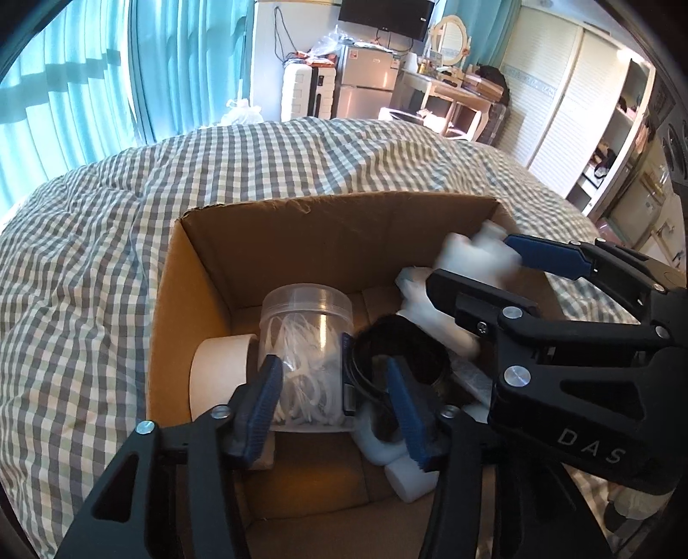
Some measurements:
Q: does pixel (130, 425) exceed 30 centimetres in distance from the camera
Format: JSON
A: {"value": false}
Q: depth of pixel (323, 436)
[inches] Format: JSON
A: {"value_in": 6.6}
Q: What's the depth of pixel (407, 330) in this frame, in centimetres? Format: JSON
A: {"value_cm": 15.3}
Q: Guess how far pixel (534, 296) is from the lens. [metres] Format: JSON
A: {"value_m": 0.136}
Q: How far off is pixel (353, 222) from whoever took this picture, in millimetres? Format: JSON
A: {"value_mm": 157}
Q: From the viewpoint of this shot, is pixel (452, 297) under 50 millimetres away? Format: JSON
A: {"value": false}
